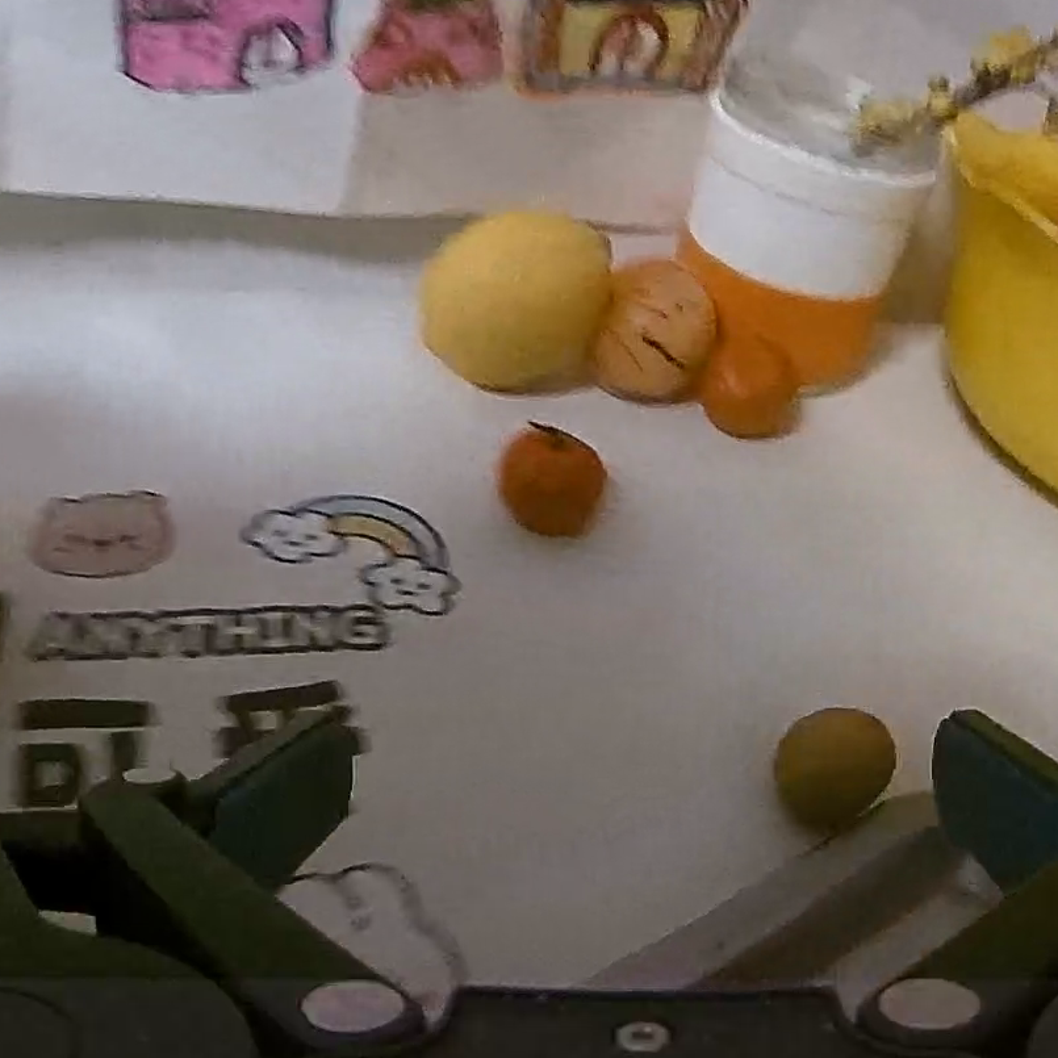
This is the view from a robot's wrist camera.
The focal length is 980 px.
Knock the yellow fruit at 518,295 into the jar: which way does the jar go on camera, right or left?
right
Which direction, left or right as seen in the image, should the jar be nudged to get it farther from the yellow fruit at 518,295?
right
